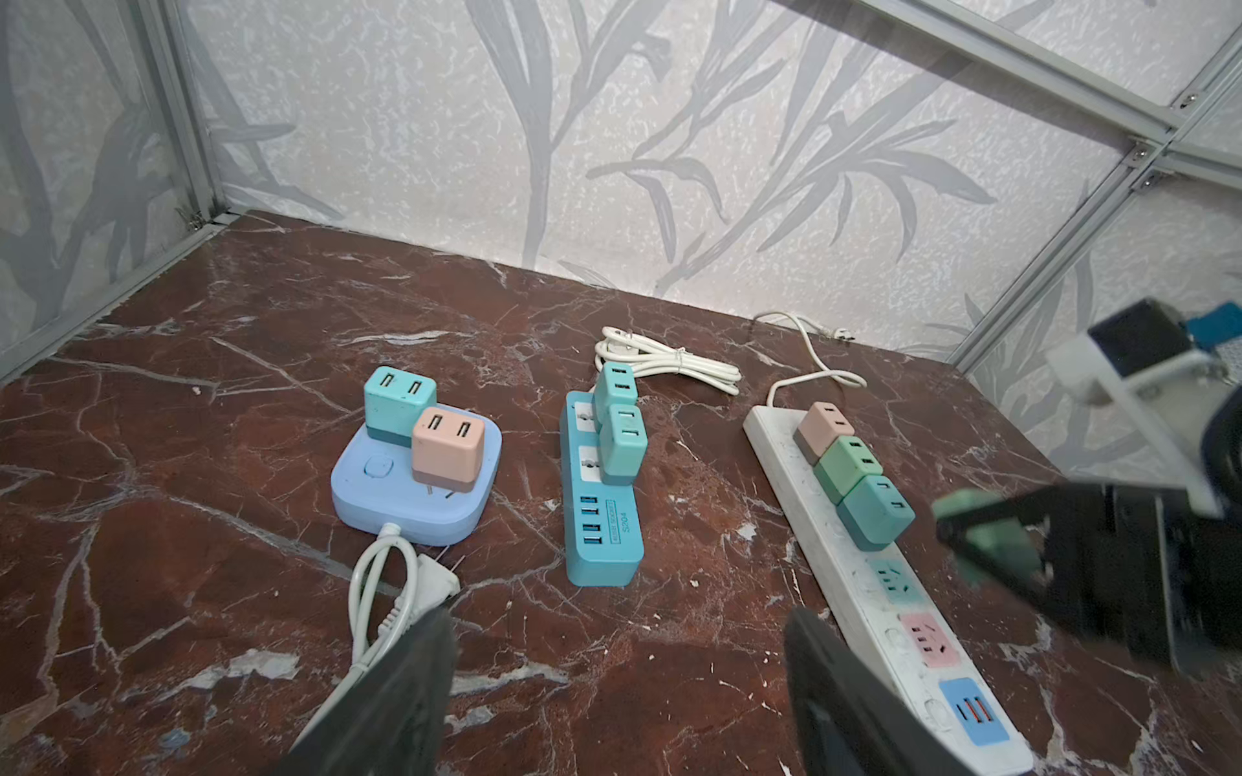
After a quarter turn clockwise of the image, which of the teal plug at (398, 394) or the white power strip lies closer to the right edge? the teal plug
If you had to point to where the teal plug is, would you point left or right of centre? left
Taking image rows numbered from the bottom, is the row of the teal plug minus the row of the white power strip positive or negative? positive
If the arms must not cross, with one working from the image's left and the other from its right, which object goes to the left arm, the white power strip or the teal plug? the teal plug
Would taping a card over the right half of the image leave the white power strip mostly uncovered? no
